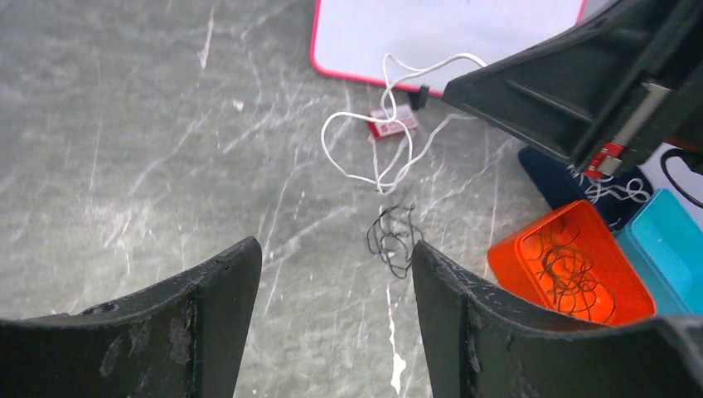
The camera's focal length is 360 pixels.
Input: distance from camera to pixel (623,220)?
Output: 566 mm
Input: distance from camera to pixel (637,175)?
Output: 615 mm
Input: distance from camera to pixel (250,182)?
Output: 405 mm
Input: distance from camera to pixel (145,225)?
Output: 348 mm
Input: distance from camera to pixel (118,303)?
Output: 79 mm
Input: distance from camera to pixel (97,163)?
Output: 352 mm
